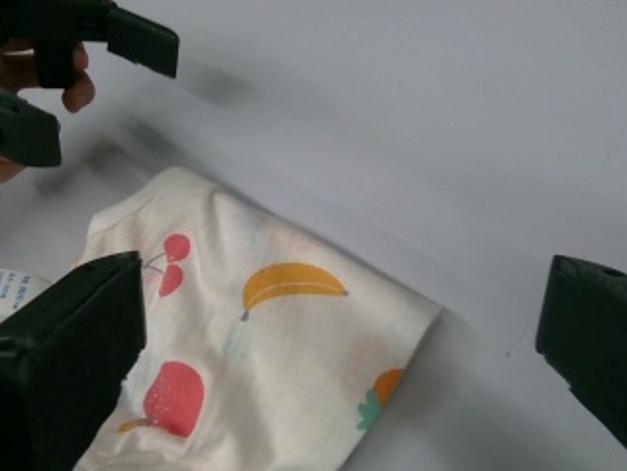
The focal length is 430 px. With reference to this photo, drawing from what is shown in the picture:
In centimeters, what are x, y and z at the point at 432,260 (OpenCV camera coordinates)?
(4.8, 1.0, 17.5)

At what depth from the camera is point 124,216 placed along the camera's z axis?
0.651ft

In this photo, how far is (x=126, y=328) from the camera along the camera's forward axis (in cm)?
7.7

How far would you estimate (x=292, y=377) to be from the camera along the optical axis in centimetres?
15.7

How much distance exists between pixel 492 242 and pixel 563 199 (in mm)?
33

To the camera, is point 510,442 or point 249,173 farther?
point 249,173

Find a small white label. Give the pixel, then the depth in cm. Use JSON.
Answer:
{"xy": [4, 289], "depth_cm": 18.4}

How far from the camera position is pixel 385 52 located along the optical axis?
25.2 cm

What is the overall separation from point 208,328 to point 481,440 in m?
0.107

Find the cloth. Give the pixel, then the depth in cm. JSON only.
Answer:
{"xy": [275, 332], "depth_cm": 16.4}

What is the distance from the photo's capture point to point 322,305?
0.160 metres

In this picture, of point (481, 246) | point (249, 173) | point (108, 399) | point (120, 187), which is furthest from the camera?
point (120, 187)

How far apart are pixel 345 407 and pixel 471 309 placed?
2.31 inches

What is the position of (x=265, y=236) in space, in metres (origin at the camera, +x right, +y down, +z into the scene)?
(-0.020, 0.000, 0.178)

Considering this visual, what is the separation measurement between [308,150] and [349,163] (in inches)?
1.05

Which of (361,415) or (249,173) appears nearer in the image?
(361,415)

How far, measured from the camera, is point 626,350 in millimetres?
71

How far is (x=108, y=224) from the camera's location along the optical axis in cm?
19.9

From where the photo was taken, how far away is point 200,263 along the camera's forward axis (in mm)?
184
